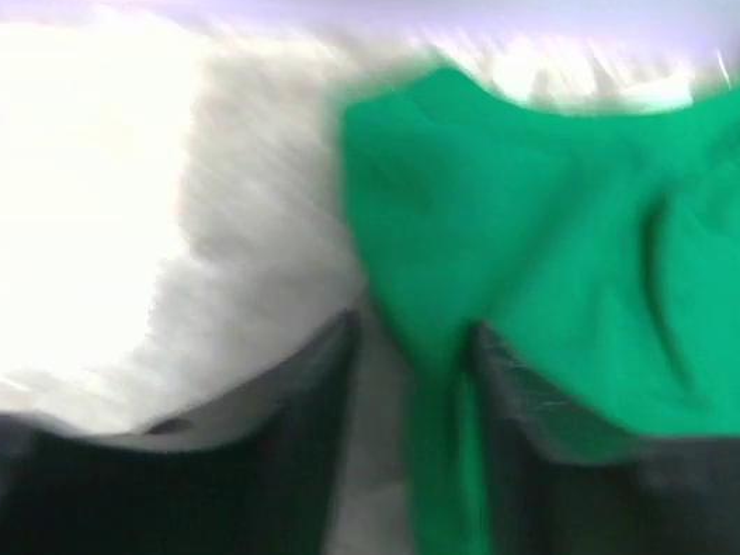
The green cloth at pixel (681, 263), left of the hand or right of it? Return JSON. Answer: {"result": "right"}
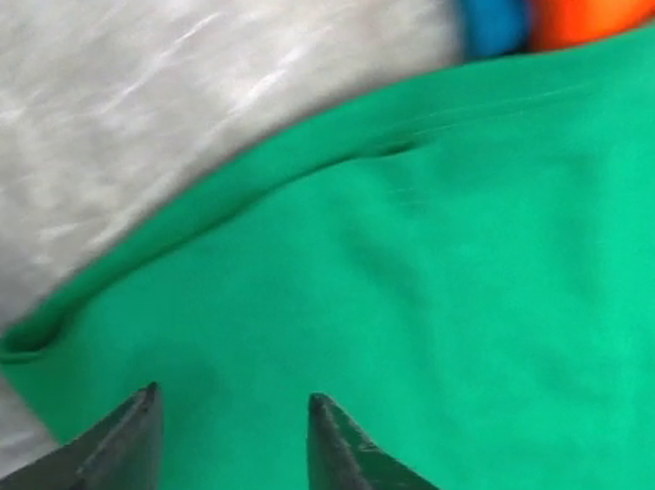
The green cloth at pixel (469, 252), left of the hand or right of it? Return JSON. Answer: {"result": "right"}
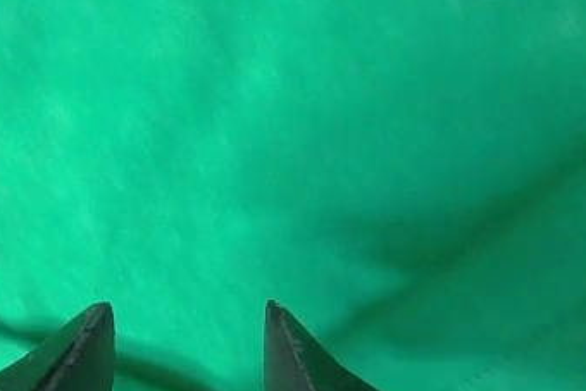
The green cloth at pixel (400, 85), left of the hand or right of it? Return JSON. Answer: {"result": "right"}
